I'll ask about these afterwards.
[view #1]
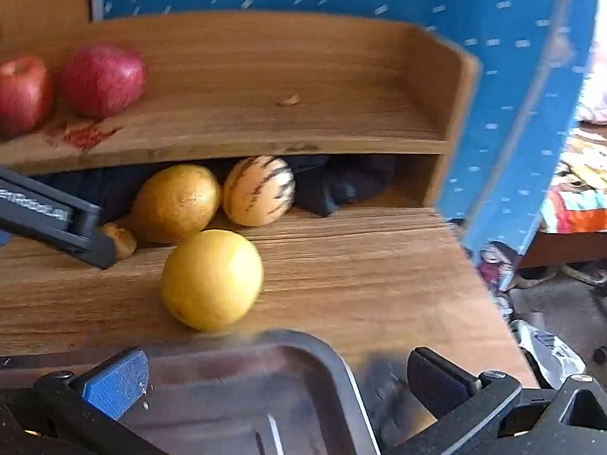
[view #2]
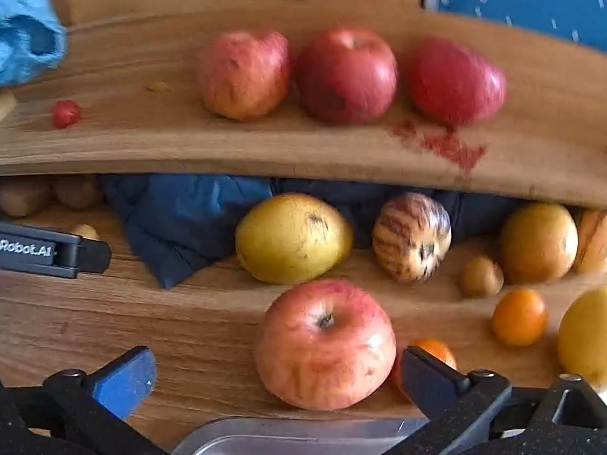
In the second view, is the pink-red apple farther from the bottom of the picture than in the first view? no
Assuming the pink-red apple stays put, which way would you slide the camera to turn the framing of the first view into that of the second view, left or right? left
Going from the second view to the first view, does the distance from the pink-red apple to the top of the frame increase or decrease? decrease
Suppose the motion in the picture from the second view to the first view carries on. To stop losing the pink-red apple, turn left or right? left
